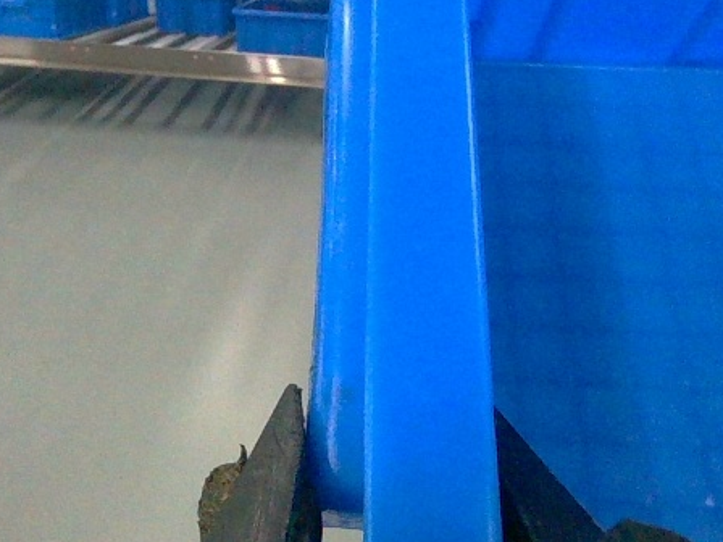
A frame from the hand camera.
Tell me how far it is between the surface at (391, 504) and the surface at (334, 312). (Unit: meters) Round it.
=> roughly 0.03 meters
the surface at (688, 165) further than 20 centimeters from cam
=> yes
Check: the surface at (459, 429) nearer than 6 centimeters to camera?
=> no
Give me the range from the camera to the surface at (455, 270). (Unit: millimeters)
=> roughly 84 millimeters
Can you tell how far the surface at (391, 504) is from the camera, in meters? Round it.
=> roughly 0.07 meters
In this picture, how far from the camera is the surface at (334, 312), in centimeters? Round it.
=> roughly 9 centimeters
